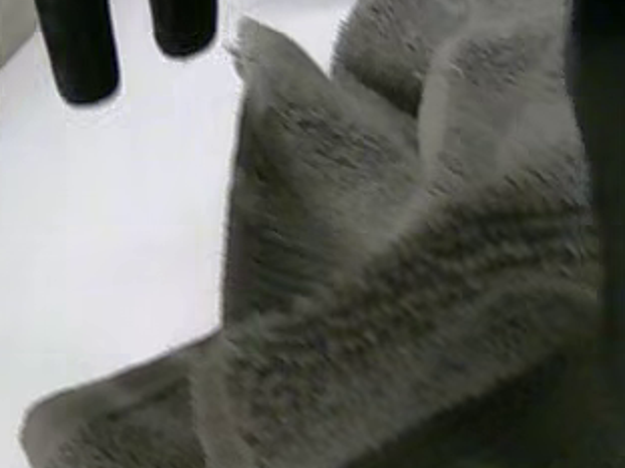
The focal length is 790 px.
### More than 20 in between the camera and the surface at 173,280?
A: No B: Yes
A

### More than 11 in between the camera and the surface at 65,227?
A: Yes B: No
A

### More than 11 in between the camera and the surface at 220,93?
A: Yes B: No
A

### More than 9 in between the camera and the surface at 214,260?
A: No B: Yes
B

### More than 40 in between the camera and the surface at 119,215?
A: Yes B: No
B

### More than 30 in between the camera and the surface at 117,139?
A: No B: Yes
A

